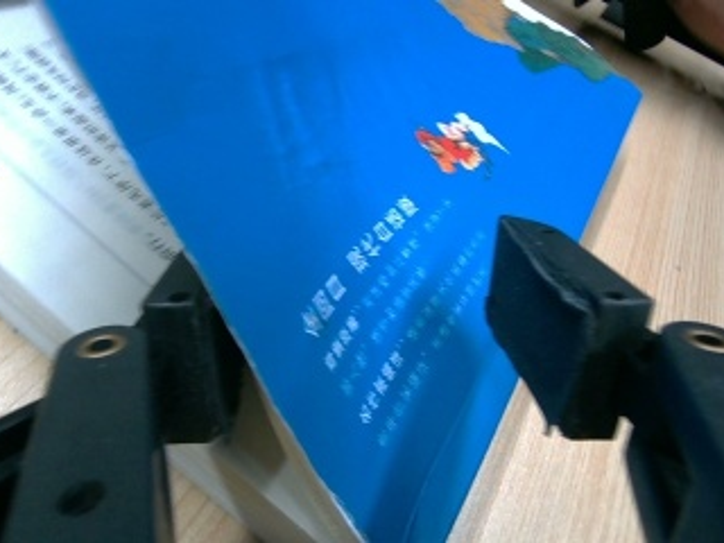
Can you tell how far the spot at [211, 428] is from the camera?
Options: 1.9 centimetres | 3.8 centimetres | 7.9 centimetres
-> 7.9 centimetres
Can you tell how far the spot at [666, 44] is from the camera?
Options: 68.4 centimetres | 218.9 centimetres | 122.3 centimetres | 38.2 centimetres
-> 38.2 centimetres
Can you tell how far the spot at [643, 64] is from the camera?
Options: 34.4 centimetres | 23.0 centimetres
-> 34.4 centimetres
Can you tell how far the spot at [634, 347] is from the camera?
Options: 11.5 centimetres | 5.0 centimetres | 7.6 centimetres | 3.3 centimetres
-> 7.6 centimetres
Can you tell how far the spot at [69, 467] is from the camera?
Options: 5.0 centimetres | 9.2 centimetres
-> 5.0 centimetres
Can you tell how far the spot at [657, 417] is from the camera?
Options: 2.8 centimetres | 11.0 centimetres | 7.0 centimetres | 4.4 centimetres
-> 7.0 centimetres
